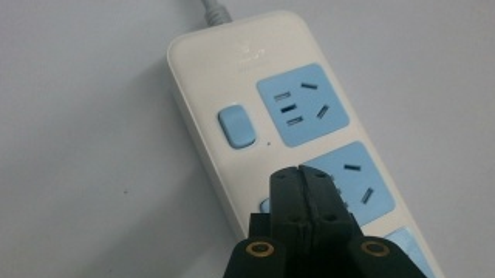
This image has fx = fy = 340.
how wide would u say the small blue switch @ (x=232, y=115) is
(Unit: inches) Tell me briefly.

The width of the small blue switch @ (x=232, y=115) is 0.4 in.

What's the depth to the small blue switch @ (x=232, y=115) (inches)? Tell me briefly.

Relative to the camera, the small blue switch @ (x=232, y=115) sits at a depth of 5.7 in.

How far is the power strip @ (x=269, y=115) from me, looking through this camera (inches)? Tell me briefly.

Looking through the camera, the power strip @ (x=269, y=115) is about 5.8 in away.

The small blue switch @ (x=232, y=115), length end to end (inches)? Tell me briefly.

Physically, the small blue switch @ (x=232, y=115) is about 0.7 in in length.

